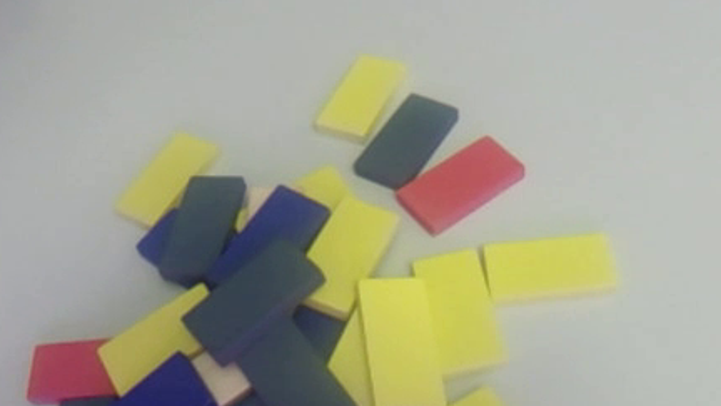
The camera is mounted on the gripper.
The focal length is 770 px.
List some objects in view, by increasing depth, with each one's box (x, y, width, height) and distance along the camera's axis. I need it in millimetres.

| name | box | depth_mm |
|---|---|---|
| blue block | [182, 239, 142, 125] | 225 |
| yellow block | [98, 284, 111, 110] | 226 |
| red block | [27, 339, 90, 65] | 230 |
| yellow block | [412, 249, 95, 127] | 233 |
| yellow block | [482, 234, 136, 68] | 245 |
| blue block | [205, 187, 125, 97] | 248 |
| yellow block | [305, 197, 94, 122] | 248 |
| blue block | [159, 175, 86, 111] | 255 |
| red block | [396, 137, 130, 99] | 266 |
| yellow block | [115, 134, 105, 92] | 271 |
| yellow block | [315, 55, 91, 85] | 290 |

